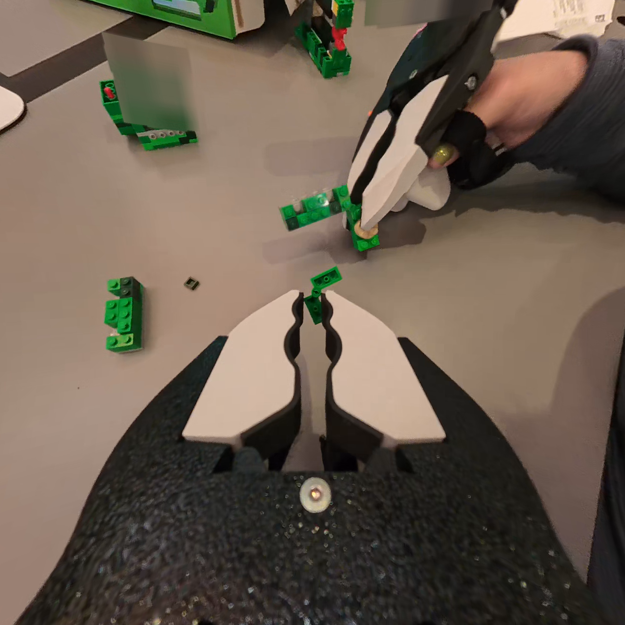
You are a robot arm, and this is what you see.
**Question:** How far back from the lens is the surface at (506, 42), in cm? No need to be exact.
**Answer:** Roughly 35cm from the viewpoint.

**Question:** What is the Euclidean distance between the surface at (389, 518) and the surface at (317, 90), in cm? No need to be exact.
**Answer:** I get 38cm.

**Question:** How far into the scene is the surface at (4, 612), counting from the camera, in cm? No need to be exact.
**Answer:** About 13cm.

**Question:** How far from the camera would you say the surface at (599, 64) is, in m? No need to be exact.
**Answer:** The camera is 0.17m from the surface at (599, 64).

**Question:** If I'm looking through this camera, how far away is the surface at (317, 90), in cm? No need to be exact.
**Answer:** 30cm from the camera.

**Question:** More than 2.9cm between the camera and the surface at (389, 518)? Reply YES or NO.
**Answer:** YES

